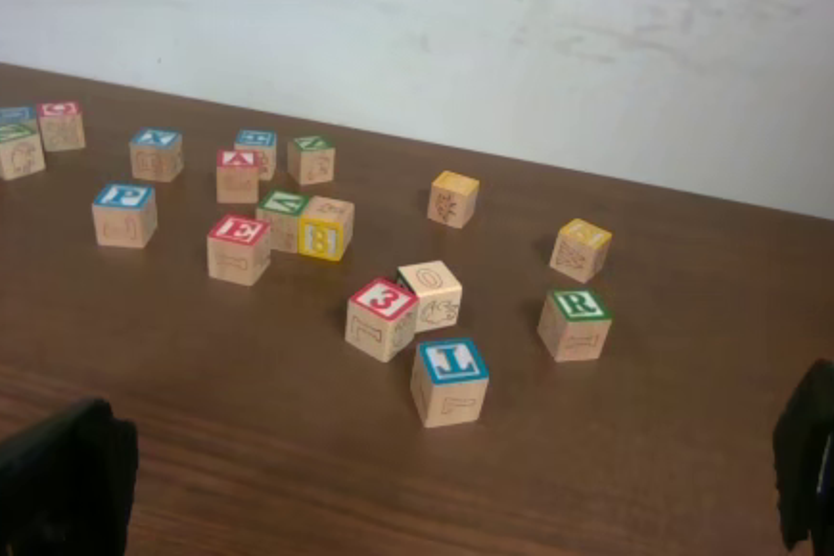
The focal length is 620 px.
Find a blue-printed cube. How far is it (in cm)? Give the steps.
Pixel: (121, 209)
Opposite edges: (124, 185), (124, 246)
Size in the image = 246 - 185 = 61 px
Real size: about 4.1 cm
Depth = focal length * real size / size in the image = 620 * 4.1 / 61 = 41.7 cm
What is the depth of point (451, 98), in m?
0.611
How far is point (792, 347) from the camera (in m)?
0.420
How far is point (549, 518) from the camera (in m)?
0.280
